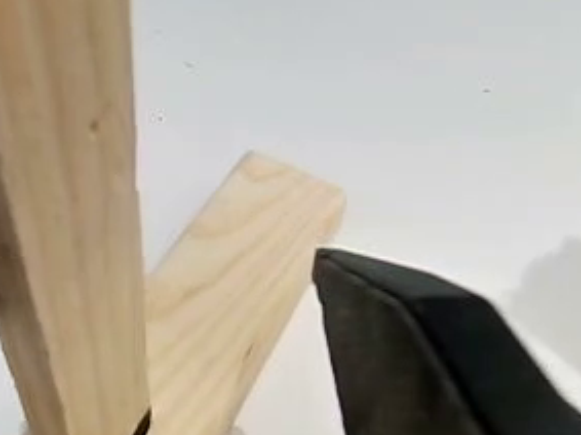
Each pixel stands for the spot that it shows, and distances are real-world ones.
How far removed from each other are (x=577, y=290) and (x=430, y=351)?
0.454 ft

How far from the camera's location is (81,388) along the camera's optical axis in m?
0.096

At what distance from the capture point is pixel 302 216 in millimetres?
197

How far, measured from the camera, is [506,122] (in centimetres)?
25.4

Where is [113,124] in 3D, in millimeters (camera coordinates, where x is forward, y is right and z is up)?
(80, -23, 12)

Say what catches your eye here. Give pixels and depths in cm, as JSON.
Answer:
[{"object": "short crossbar", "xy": [17, 66], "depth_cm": 6.1}, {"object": "flat leg", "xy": [191, 314], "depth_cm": 16.2}]

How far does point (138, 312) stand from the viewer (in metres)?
0.106

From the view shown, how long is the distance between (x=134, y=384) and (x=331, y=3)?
265 millimetres

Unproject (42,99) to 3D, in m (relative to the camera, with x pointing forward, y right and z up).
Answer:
(0.066, -0.028, 0.013)

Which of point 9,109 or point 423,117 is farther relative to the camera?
point 423,117

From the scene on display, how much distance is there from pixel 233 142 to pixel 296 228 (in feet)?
0.212

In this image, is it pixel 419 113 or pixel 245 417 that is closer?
pixel 245 417

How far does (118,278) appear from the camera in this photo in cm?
9.5

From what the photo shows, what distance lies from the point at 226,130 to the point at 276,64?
0.054 meters

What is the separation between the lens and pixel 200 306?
0.164 meters

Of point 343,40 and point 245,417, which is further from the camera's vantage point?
point 343,40

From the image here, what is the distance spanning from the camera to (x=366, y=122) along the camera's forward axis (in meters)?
0.255

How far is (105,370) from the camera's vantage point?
0.101 m
